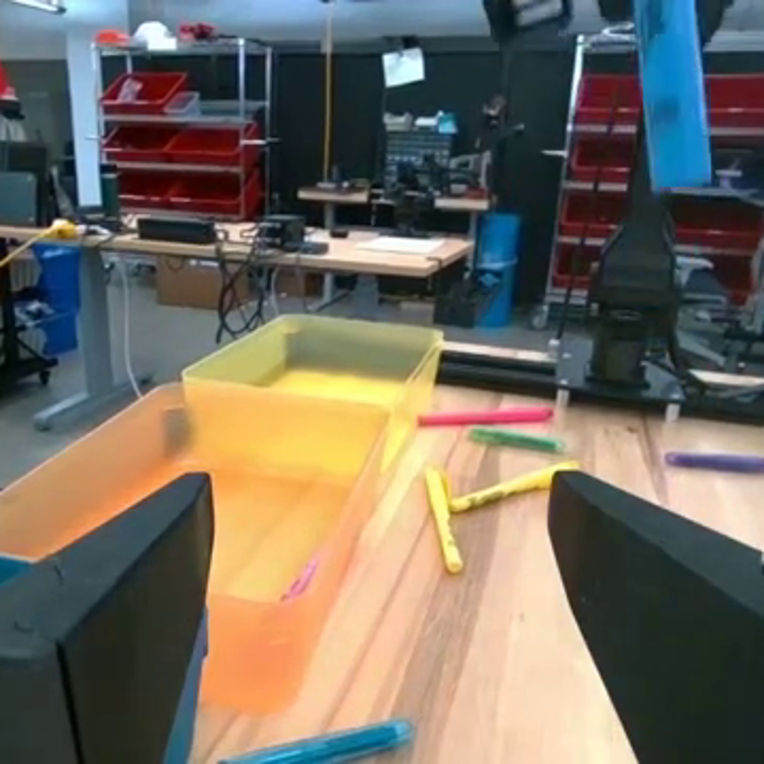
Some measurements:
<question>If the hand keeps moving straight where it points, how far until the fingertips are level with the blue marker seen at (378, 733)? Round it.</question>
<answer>14 centimetres.</answer>
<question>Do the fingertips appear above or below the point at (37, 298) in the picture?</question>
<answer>In the picture, the fingertips are below the point at (37, 298).</answer>
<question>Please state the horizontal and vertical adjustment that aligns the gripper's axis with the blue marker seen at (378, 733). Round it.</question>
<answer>1 centimetre to the right, 19 centimetres down.</answer>
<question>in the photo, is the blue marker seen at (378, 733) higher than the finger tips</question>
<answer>No.</answer>
